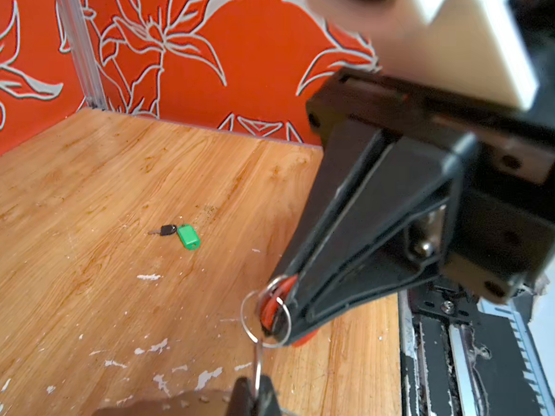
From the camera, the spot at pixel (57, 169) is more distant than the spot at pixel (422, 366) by 210 millimetres.
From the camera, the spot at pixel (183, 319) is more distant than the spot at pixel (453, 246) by 207 millimetres.
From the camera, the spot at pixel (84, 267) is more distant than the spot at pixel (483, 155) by 272 millimetres.
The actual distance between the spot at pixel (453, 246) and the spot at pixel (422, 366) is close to 251 millimetres.
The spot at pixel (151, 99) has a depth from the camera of 791 millimetres.
